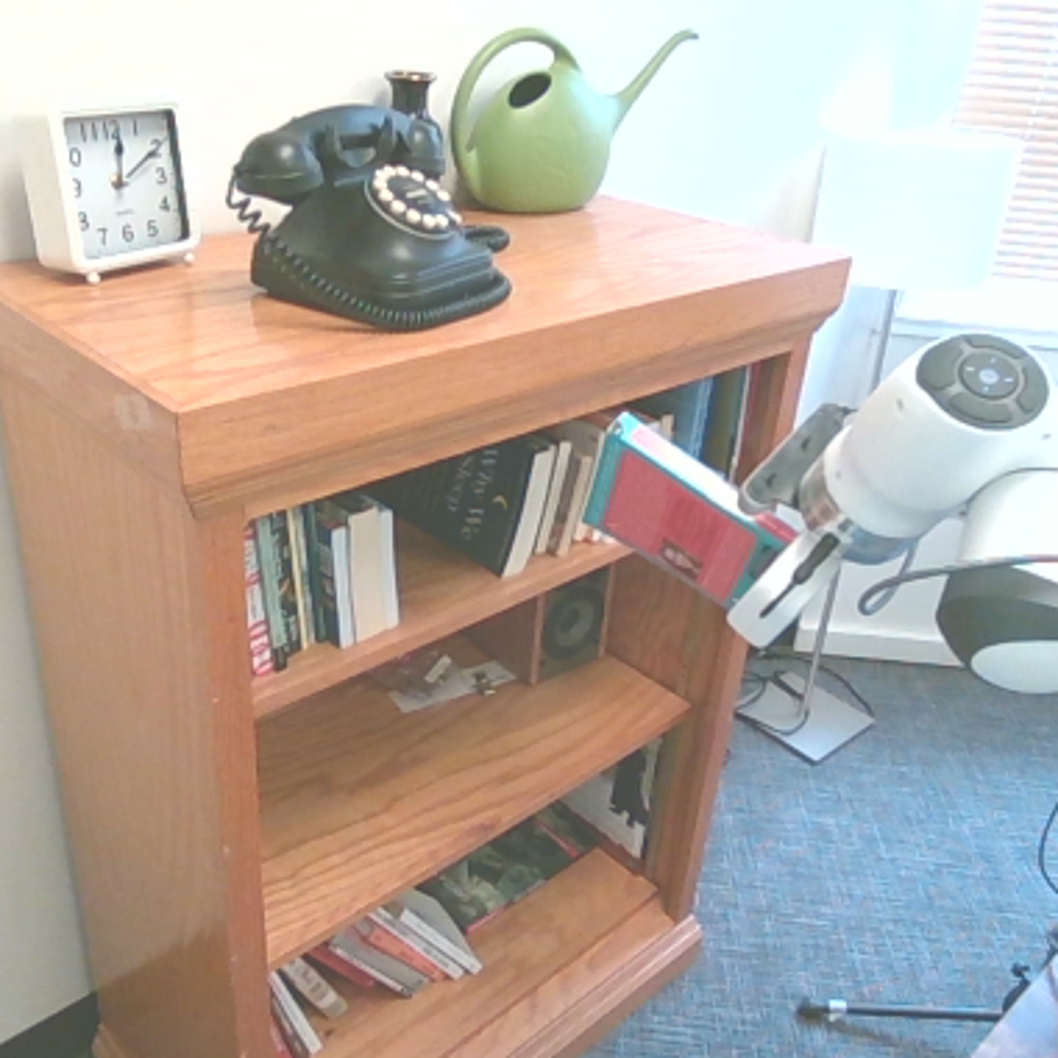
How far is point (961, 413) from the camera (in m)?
0.63
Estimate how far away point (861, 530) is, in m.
0.74
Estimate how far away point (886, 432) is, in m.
0.67
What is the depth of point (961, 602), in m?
0.65
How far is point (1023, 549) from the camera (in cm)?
63.7
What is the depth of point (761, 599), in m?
0.78
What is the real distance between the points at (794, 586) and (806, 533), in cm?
5.3
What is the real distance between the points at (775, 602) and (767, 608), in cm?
1.3
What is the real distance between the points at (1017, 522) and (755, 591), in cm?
18.0
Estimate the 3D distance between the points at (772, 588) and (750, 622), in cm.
4.0
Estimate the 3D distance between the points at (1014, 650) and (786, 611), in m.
0.17
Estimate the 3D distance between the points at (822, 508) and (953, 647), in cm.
13.2
